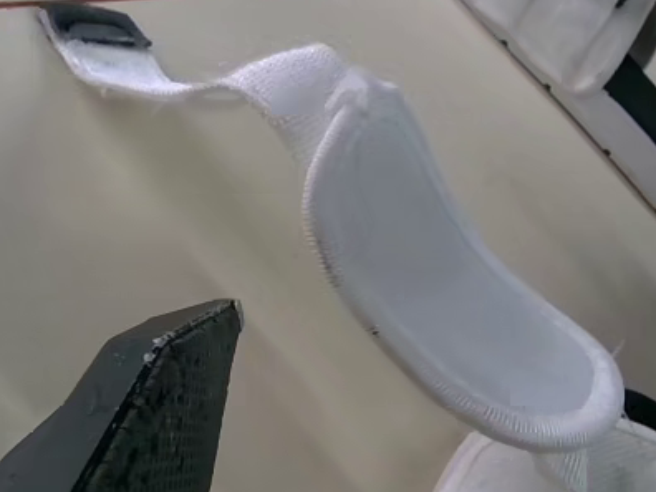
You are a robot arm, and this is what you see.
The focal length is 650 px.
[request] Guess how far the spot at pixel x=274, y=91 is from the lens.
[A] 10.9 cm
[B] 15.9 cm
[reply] [A] 10.9 cm
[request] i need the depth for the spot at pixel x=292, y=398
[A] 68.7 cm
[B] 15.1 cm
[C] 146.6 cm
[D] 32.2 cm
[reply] [B] 15.1 cm
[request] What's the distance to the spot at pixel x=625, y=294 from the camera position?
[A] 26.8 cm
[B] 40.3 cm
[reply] [A] 26.8 cm
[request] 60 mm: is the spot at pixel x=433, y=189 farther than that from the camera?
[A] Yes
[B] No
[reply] [A] Yes
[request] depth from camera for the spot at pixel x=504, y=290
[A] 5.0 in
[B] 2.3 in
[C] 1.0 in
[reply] [A] 5.0 in
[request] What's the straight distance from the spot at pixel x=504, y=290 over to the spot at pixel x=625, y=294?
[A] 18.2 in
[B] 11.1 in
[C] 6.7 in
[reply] [C] 6.7 in
